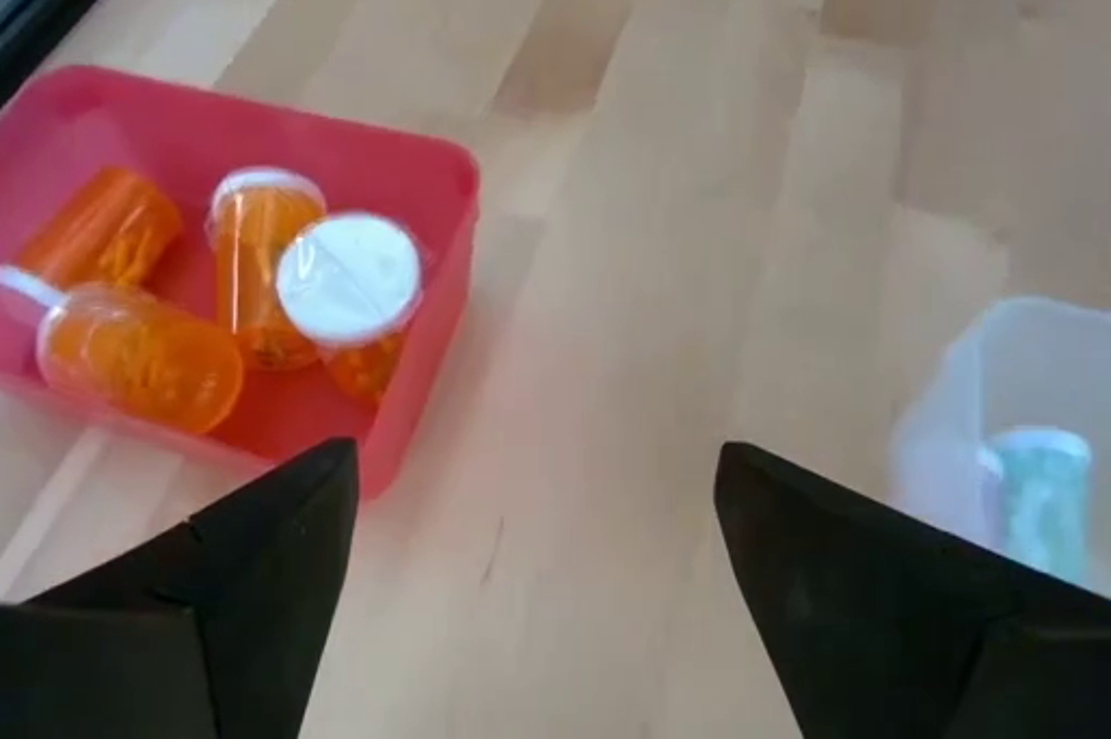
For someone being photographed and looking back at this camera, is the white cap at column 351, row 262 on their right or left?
right
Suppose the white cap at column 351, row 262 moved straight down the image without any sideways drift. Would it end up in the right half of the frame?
no
